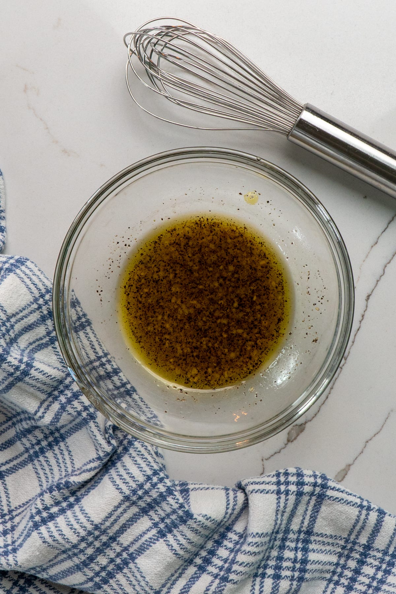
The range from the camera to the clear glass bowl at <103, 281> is 32.3 centimeters.
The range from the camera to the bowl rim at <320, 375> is 31.1 centimeters.
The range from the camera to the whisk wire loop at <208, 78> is 33.5 centimeters.
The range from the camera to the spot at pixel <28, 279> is 31.4 centimeters.
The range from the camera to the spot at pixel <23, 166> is 32.9 centimeters.
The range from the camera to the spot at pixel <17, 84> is 32.8 centimeters.
